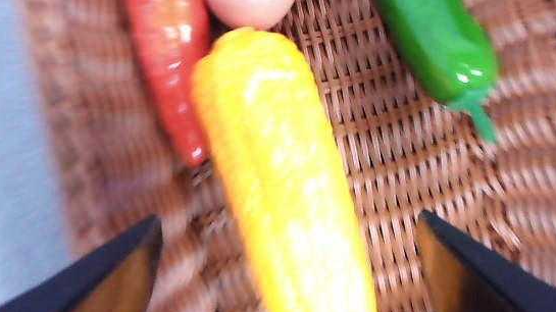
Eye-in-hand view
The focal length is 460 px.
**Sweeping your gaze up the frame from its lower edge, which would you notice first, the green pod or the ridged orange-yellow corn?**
the ridged orange-yellow corn

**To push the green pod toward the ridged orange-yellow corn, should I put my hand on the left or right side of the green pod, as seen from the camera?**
right

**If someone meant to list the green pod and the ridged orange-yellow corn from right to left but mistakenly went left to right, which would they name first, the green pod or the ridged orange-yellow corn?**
the ridged orange-yellow corn

